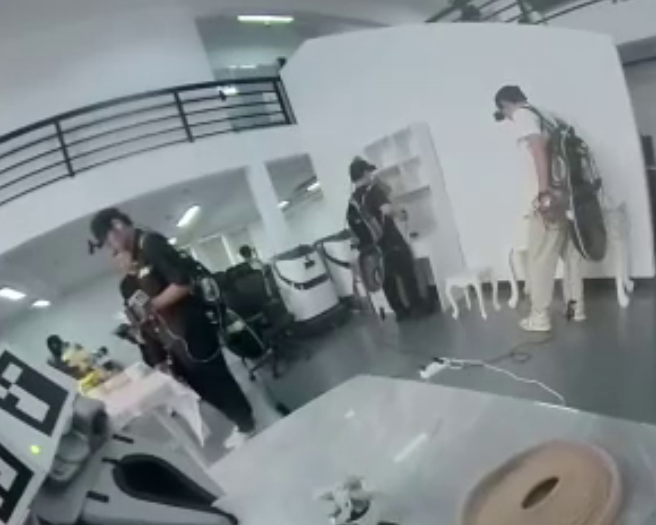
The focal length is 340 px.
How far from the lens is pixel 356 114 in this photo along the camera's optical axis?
4.059 meters

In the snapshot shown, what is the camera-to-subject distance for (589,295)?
2.498 m

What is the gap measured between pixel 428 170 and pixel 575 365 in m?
2.382

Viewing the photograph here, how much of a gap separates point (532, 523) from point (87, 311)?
25.343 feet

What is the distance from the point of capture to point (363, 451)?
1.821 feet

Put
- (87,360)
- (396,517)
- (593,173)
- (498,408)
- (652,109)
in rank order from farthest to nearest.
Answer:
(652,109) > (593,173) > (87,360) > (498,408) > (396,517)

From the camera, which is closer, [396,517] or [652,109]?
[396,517]

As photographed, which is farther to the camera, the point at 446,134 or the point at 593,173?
the point at 446,134

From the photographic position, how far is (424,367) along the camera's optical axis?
234.3 centimetres

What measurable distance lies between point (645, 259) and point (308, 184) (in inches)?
225.85

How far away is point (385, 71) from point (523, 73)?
146.5 cm

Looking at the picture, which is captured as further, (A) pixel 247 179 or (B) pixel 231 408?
(A) pixel 247 179

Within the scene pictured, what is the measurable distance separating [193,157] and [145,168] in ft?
1.849

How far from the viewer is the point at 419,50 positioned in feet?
10.727

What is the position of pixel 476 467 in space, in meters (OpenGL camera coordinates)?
(0.223, -0.302, -0.420)

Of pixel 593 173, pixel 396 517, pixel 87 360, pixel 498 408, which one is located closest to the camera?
pixel 396 517

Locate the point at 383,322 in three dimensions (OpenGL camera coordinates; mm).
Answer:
(601, -644, -3654)

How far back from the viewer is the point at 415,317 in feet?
11.256

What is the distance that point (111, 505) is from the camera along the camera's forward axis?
16.9cm

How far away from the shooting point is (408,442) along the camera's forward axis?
540 mm

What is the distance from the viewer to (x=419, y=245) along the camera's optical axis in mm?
3545

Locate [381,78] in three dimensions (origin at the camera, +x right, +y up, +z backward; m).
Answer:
(0.530, 2.035, -3.673)

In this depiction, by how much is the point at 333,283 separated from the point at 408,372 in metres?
2.093
